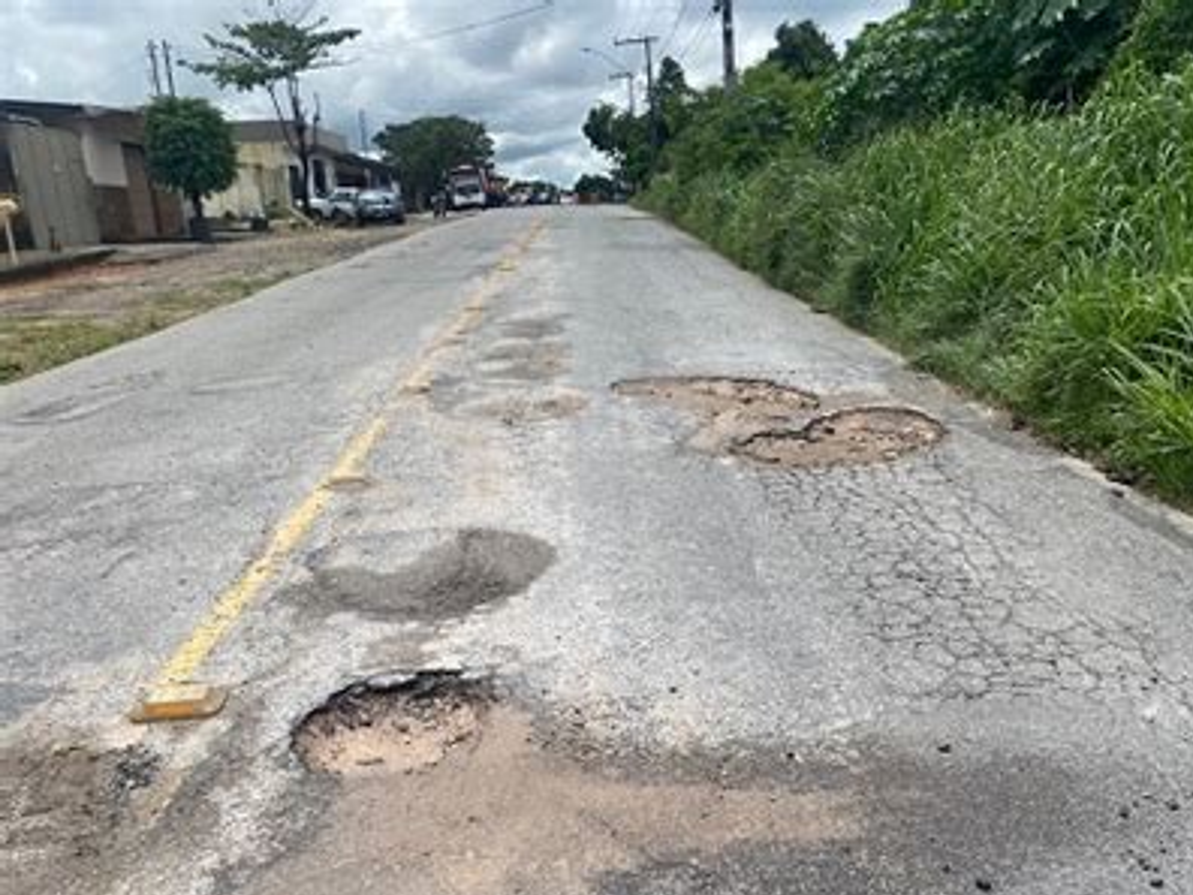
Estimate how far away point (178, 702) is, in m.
3.316
